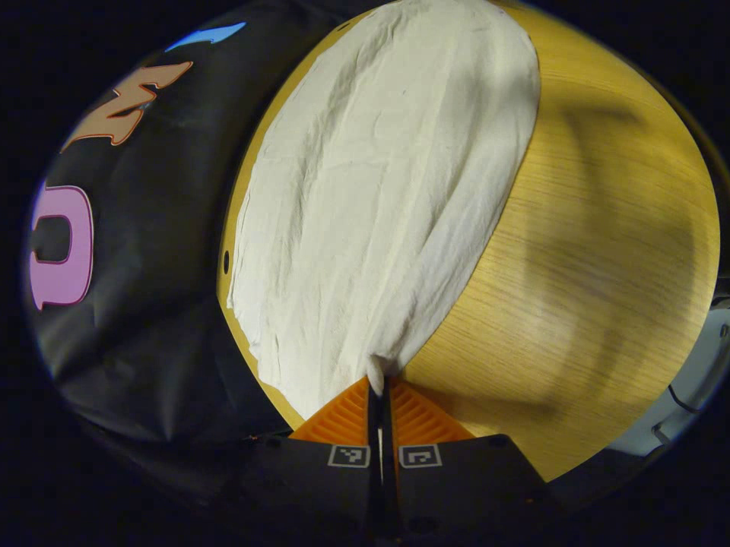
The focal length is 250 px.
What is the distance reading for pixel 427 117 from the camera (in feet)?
0.34

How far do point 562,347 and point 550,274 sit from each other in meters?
0.03

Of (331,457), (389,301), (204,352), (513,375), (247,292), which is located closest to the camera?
(331,457)

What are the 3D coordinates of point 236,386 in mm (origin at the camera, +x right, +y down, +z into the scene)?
(-386, 371, 574)

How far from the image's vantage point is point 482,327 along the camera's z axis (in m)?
0.09

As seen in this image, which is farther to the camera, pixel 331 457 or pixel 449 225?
pixel 449 225

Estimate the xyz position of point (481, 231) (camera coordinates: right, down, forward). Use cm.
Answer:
(4.7, -2.0, 8.9)

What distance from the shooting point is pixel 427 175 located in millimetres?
104

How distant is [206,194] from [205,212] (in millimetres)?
49

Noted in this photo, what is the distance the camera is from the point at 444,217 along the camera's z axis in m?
0.10

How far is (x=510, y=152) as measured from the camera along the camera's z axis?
0.07 metres

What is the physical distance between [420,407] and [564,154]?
0.14m

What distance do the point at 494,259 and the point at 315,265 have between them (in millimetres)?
120

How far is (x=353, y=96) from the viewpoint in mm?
154

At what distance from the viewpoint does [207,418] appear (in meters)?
0.47

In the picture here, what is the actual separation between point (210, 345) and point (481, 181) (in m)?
0.72

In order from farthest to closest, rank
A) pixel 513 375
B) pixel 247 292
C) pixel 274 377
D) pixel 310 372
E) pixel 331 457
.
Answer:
pixel 247 292 > pixel 274 377 > pixel 310 372 > pixel 513 375 > pixel 331 457

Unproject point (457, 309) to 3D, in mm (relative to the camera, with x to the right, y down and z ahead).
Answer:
(40, 18, 100)

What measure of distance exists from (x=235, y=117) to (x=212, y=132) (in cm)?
7.7

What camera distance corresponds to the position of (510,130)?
7.2 cm

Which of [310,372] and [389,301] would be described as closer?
[389,301]

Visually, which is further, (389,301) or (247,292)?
(247,292)

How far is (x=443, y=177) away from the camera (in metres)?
0.10
